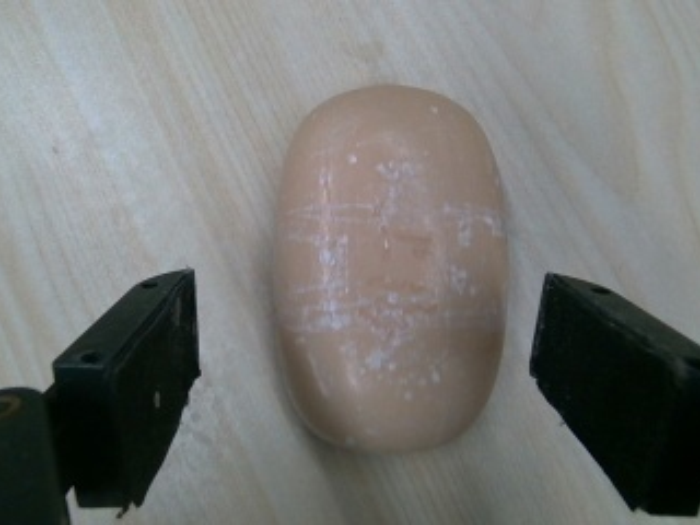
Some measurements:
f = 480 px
Find the depth of the surface at (x=232, y=414). 5.3 inches.
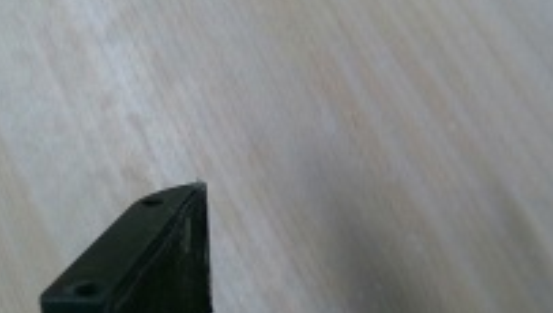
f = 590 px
Find the depth of the surface at (x=123, y=276). 2.7 inches.
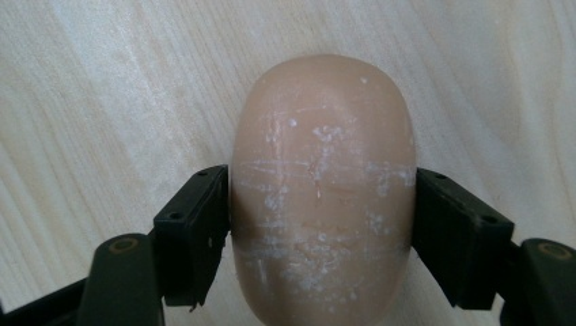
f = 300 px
Find the depth of the surface at (x=363, y=230). 2.9 inches.
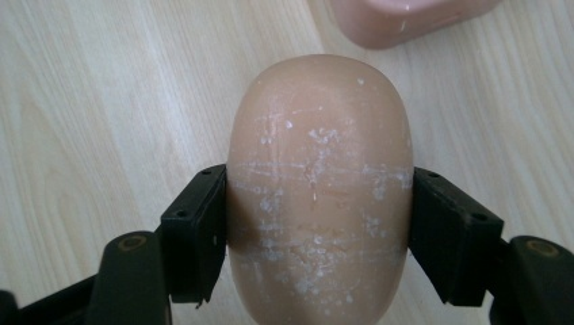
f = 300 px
Find the depth of the surface at (x=71, y=239). 5.9 inches.
